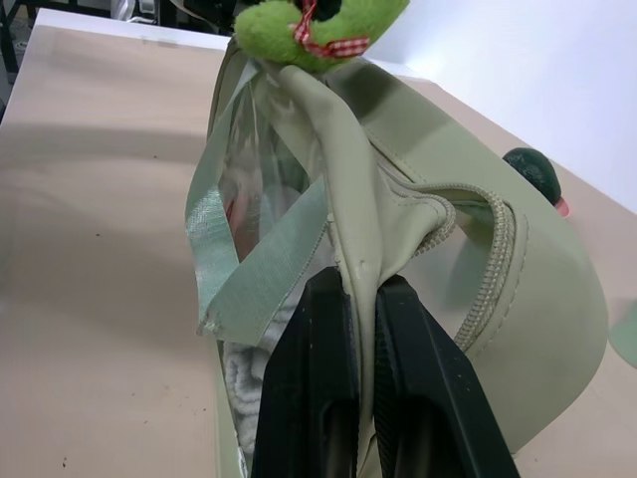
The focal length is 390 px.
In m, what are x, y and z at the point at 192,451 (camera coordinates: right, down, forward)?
(-0.057, 0.100, 0.183)

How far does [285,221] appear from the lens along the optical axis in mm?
122

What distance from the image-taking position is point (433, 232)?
0.10 m

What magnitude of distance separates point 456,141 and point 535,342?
0.07 meters

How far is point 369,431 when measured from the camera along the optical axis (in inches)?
2.94

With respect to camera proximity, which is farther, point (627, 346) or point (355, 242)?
point (627, 346)

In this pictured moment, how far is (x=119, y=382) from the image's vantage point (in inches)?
7.89

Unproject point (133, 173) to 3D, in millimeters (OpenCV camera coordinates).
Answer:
(-155, -57, 339)

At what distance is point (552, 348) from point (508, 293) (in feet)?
0.07

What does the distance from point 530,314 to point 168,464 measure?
0.17m

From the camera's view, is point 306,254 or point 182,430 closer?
point 306,254

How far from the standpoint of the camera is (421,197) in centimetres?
10.9

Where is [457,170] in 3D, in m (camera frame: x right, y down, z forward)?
(0.044, -0.021, 0.118)

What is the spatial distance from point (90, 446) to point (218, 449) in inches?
2.23

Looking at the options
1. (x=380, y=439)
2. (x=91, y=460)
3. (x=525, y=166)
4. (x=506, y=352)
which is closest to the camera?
(x=380, y=439)

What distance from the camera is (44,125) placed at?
36.7cm

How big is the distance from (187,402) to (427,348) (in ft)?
0.56

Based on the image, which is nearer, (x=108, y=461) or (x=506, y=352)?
(x=506, y=352)

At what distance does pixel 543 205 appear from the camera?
0.339 feet

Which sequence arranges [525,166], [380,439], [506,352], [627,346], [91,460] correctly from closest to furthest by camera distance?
[380,439], [506,352], [91,460], [627,346], [525,166]

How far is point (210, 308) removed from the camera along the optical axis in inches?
5.44

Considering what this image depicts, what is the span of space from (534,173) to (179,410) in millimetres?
439

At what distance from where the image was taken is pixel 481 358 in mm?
93
